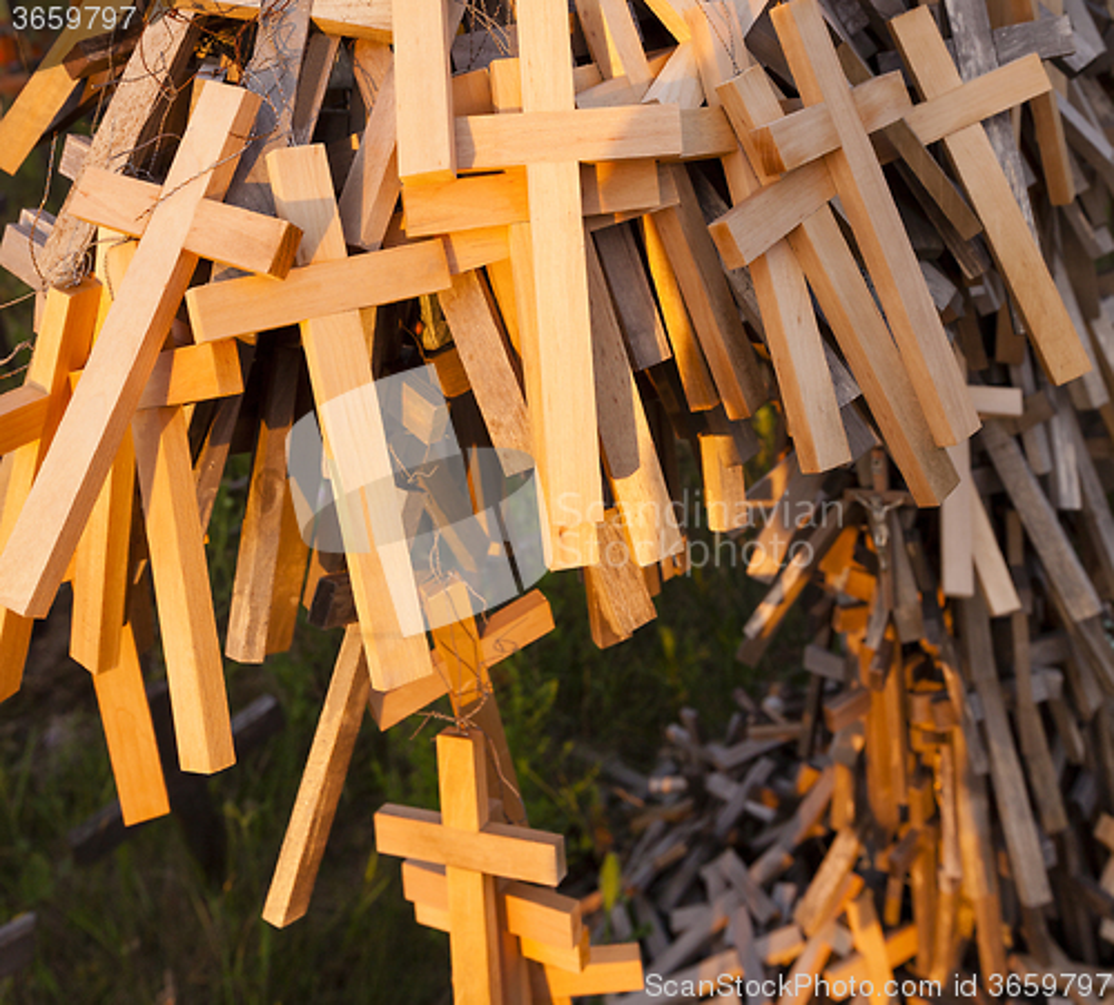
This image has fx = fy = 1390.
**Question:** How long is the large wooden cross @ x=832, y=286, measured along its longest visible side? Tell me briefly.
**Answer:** About 0.290 m.

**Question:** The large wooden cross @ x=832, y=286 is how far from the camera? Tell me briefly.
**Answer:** About 0.856 m from the camera.

